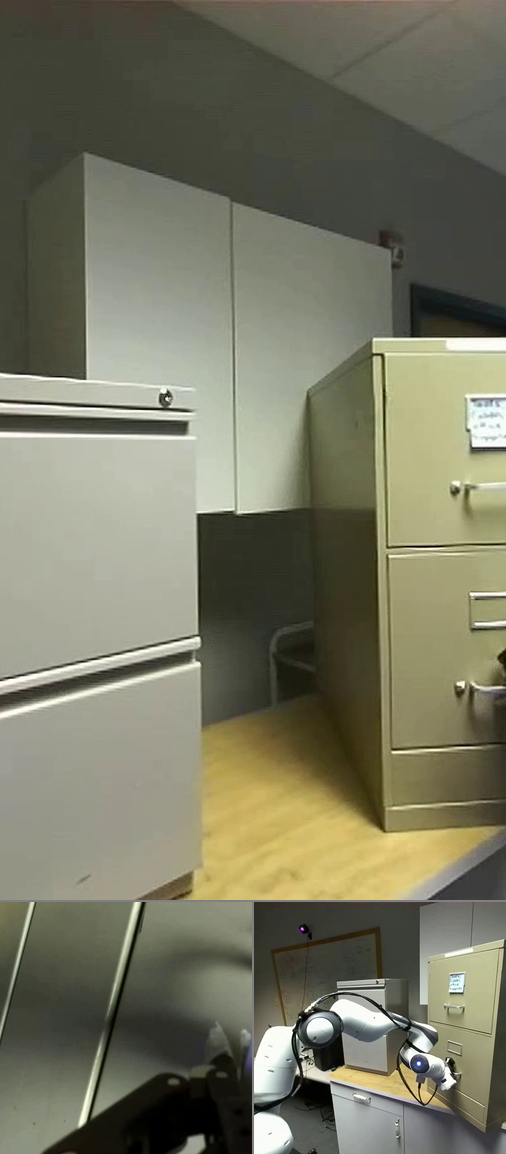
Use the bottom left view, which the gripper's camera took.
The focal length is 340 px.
Camera-wise, the point at (102, 1057) or the point at (215, 1014), which is closer? point at (215, 1014)
Camera-wise, the point at (173, 1023) or the point at (226, 1140), which is closer? point at (226, 1140)
Camera-wise, the point at (19, 1022) or the point at (207, 973), which is closer? point at (207, 973)
How far would I have to move to get from the point at (207, 973) to the point at (102, 1057) in a straight line? [mm] Digits only. 87
Please verify whether the lens is less than 90 mm from the point at (105, 975). (Y/N) N
how far is the point at (226, 1140) from the point at (19, 1022) in real life
[mm] Digits only. 203
